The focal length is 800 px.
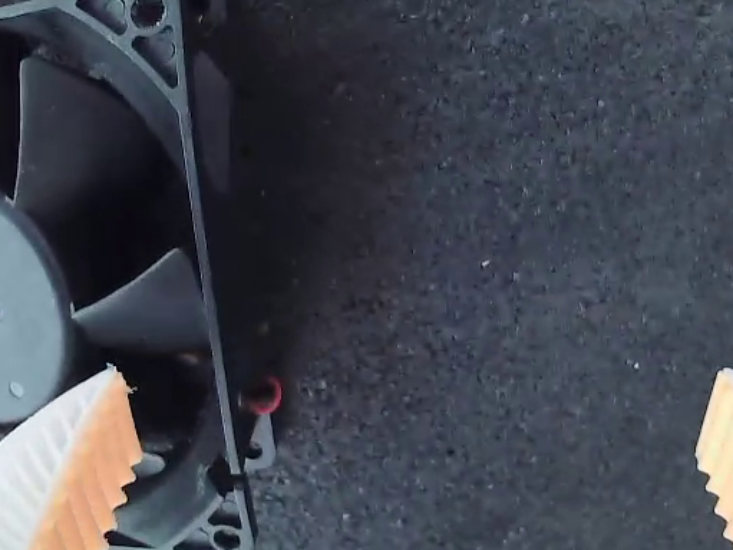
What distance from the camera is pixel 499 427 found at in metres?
0.154

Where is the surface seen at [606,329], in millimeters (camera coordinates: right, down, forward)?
(45, 10, 145)

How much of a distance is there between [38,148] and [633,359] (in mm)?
115

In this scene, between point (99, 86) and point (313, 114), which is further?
point (313, 114)

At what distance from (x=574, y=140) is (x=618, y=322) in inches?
1.44

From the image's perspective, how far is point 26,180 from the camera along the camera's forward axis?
110 millimetres

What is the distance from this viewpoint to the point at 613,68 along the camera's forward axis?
128mm

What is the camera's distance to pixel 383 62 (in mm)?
130

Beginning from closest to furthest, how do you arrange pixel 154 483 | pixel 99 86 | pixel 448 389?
pixel 99 86 → pixel 154 483 → pixel 448 389

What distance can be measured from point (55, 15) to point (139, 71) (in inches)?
0.63

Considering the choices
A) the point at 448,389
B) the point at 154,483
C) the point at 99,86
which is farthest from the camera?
the point at 448,389

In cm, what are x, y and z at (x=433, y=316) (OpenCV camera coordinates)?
(1.2, 0.8, 14.6)

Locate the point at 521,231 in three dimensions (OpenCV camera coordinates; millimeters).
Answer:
(28, -8, 139)

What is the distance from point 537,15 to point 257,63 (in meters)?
0.049

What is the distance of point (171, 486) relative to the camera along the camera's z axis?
0.125m

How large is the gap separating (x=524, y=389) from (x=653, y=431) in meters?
0.031

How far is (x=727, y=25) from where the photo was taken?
0.405 feet

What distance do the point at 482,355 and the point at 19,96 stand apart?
0.097m

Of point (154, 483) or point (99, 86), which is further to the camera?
point (154, 483)

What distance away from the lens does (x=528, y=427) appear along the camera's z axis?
0.503 feet

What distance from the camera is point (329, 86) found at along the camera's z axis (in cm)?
13.2

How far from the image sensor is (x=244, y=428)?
0.130 m

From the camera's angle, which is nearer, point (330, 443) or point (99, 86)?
point (99, 86)
